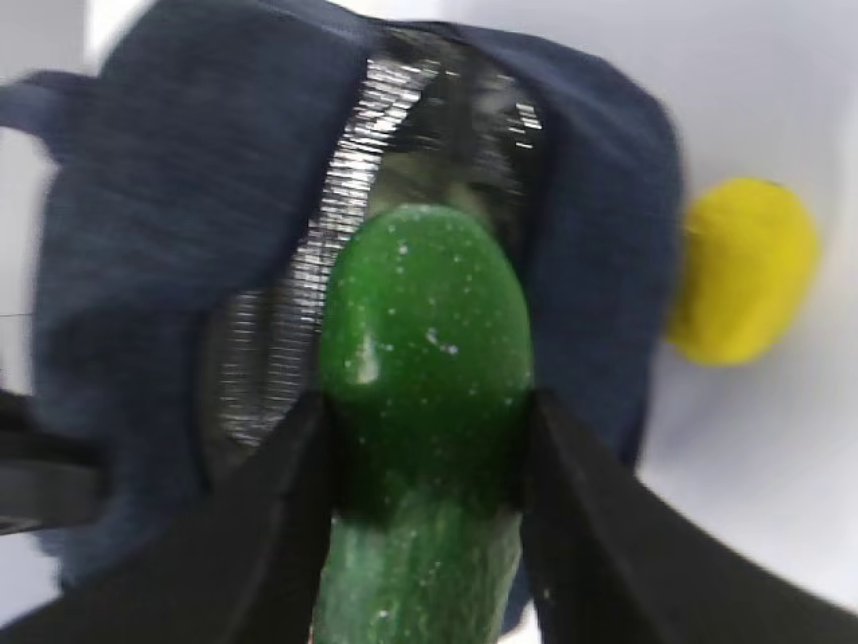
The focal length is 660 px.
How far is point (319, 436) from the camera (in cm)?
10.1
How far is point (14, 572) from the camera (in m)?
0.850
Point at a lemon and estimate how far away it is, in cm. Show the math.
Position in the image: (752, 238)
Opposite edges: (731, 364), (762, 180)
Size in the image = sqrt((762 - 731)^2 + (364 - 180)^2) = 187 px
Physical size ≈ 6.3 cm
Depth = focal length * physical size / size in the image = 660 * 6.3 / 187 = 22.2 cm
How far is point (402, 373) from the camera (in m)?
0.106
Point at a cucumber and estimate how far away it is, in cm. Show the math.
Position in the image: (426, 361)
Opposite edges: (335, 423), (523, 427)
Size in the image = sqrt((523 - 335)^2 + (427 - 423)^2) = 188 px
Physical size ≈ 3.2 cm
Depth = focal length * physical size / size in the image = 660 * 3.2 / 188 = 11.2 cm
